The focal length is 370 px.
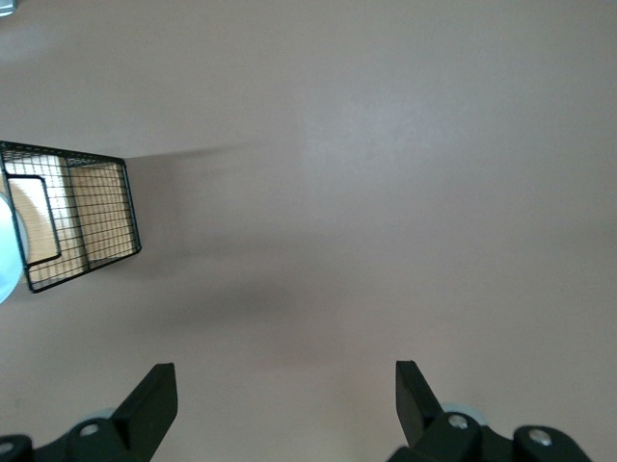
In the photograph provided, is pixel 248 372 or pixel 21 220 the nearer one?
pixel 21 220

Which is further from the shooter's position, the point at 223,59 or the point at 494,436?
the point at 223,59

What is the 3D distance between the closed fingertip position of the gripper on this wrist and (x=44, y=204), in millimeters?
454

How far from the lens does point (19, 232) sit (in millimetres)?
381

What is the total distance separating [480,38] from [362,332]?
0.504m

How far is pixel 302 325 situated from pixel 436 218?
288mm

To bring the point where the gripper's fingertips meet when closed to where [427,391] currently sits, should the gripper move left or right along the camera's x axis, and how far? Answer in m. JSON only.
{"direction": "right", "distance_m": 0.049}

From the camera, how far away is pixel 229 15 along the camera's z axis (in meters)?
0.573

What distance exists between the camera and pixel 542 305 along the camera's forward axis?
0.623 meters

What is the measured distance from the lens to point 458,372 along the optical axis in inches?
25.34

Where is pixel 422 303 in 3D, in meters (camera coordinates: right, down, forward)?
(0.188, 0.120, 0.628)

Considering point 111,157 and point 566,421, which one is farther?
point 566,421

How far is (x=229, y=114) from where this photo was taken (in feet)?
1.946

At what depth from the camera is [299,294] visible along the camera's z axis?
0.632 metres

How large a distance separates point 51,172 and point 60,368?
0.406 m

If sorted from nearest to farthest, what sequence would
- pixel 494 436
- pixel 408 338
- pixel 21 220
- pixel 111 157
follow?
pixel 494 436, pixel 21 220, pixel 111 157, pixel 408 338

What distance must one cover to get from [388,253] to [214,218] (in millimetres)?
294

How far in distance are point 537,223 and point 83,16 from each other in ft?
2.610

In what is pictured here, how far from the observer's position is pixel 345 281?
0.626m

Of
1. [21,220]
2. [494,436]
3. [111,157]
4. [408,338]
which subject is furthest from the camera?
[408,338]

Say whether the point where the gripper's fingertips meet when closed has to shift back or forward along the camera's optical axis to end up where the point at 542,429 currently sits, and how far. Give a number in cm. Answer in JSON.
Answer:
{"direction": "back", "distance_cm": 6.8}

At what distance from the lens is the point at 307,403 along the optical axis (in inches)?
25.97

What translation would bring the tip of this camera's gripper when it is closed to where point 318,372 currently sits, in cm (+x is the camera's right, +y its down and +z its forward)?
(2.4, 18.6, 48.7)

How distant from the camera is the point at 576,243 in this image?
0.607 meters

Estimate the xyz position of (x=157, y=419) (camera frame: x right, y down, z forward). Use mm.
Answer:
(-54, 66, 130)

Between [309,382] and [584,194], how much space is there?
0.552 m

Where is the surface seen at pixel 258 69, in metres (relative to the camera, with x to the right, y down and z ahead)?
(-0.082, -0.256, 0.583)
